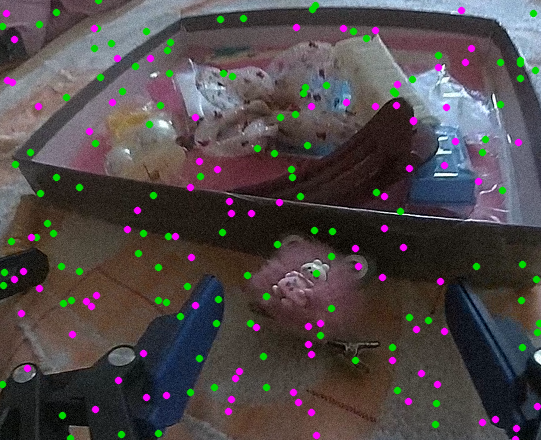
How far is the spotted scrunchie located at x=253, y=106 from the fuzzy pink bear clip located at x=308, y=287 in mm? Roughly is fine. 116 millimeters.
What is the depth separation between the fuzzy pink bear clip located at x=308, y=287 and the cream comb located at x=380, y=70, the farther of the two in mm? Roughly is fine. 67 millimeters.
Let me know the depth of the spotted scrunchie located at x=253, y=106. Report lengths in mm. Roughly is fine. 192 millimeters.
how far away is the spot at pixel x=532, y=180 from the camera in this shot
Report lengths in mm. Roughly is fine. 137 millimeters.
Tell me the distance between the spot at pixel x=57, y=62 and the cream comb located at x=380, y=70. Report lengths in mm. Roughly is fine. 530 millimeters.
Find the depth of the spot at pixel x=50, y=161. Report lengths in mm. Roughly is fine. 230 millimeters.
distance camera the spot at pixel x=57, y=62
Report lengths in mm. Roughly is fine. 478 millimeters.
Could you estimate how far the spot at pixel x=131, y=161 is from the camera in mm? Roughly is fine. 180 millimeters.
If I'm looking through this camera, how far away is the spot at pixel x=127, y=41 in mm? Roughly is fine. 459 millimeters.
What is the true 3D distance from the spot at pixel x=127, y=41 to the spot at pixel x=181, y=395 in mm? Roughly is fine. 514 millimeters.
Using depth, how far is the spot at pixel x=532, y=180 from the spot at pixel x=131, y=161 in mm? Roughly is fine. 196 millimeters.
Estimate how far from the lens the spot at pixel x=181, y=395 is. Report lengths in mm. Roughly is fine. 81 millimeters.
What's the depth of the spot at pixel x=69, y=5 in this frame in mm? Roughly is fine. 620 millimeters.
